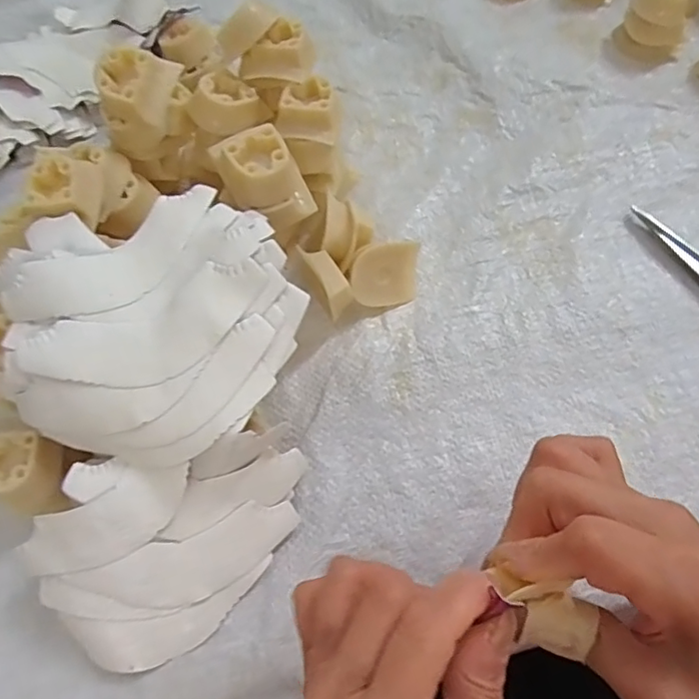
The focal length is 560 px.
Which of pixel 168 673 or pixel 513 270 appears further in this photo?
pixel 513 270

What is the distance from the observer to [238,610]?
0.282m

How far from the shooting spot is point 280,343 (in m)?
0.271

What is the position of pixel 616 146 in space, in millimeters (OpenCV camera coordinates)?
(187, -142, 391)

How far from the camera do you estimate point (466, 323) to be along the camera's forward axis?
1.130 feet

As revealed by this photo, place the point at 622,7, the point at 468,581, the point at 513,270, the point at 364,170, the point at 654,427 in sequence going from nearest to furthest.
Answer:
1. the point at 468,581
2. the point at 654,427
3. the point at 513,270
4. the point at 364,170
5. the point at 622,7

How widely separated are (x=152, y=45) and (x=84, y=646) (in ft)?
1.274

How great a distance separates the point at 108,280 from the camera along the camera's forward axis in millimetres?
268

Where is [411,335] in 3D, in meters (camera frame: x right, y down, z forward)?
(0.038, -0.008, 0.343)

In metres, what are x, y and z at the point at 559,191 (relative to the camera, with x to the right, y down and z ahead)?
(0.144, -0.108, 0.382)

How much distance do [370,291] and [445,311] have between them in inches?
1.95

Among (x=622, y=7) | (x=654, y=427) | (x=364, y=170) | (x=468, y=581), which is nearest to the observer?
(x=468, y=581)

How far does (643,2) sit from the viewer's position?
40.4 centimetres

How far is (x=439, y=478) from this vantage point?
307mm

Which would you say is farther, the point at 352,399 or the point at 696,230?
the point at 696,230

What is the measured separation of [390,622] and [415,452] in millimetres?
141

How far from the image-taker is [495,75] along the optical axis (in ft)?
1.374

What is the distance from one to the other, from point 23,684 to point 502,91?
0.468 meters

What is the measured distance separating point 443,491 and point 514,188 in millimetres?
213

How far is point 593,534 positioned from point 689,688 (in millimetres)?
57

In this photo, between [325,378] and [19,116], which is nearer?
[325,378]

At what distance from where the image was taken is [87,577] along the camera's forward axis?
261mm

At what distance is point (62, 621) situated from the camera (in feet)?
0.881
